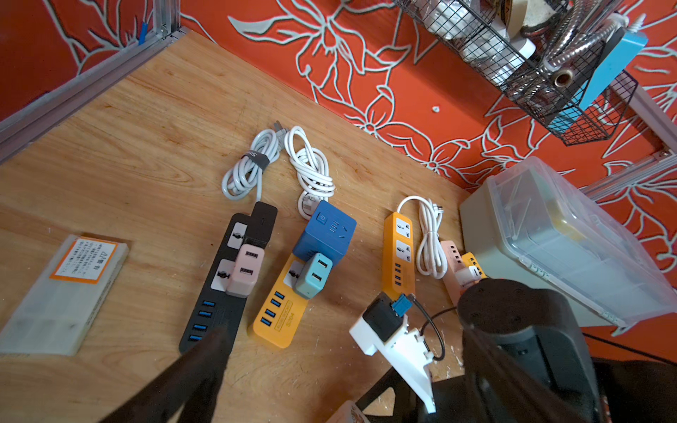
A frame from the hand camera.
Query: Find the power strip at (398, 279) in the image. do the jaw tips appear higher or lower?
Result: Lower.
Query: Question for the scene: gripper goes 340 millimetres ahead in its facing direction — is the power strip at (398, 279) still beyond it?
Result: No.
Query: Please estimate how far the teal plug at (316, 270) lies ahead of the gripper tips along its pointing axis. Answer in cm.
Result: Around 15.7 centimetres.
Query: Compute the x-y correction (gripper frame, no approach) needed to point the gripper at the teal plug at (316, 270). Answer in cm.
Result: Left by 3.0 centimetres; down by 10.5 centimetres.
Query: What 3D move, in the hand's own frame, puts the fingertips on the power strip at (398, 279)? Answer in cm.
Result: Right by 9.6 centimetres; down by 19.6 centimetres; forward by 23.9 centimetres.
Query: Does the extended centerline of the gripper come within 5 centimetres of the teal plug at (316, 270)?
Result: No.
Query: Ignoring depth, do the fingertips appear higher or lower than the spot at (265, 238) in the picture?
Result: Lower.
